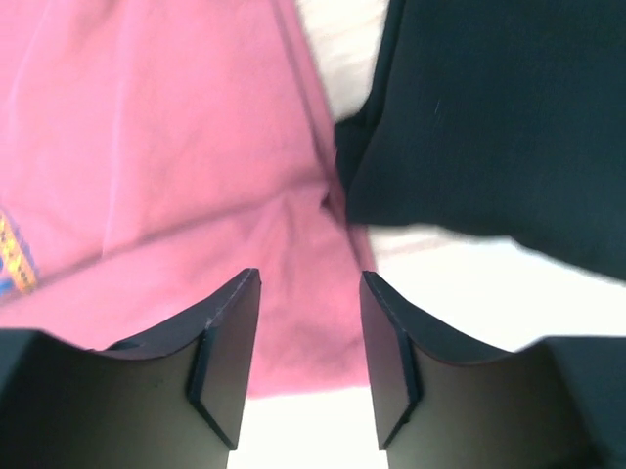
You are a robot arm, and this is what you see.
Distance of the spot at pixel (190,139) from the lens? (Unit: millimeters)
227 mm
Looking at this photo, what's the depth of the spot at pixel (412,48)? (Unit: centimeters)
16.3 cm
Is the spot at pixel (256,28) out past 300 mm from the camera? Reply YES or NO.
NO
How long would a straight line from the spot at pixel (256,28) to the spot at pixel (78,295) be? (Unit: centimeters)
21.9 cm
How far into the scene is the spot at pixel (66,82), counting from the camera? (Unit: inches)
9.3 in
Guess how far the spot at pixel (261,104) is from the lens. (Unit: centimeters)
21.3 cm
